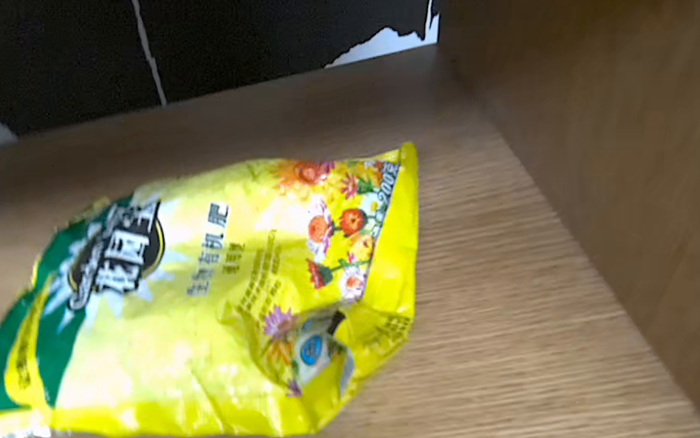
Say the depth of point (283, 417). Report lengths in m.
0.142 metres, roughly.
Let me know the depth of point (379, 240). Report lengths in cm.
About 18.7 centimetres from the camera.
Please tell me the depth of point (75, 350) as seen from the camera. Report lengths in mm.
About 148 millimetres from the camera.
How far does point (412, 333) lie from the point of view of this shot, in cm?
The camera is 17.8 centimetres from point (412, 333).
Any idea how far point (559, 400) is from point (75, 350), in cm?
Roughly 13.9 centimetres.
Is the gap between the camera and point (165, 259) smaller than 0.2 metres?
Yes.
